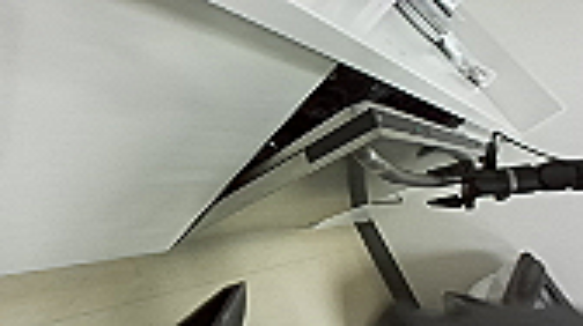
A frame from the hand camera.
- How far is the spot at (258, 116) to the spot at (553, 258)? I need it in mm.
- Best guess: 1302 mm.
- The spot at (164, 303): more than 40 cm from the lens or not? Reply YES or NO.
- YES.
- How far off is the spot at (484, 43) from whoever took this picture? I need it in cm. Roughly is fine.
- Somewhere near 132 cm.
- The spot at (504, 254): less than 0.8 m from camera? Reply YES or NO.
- NO.
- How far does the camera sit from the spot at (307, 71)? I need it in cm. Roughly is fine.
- 46 cm from the camera.
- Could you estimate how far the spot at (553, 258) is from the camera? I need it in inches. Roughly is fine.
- About 46 in from the camera.
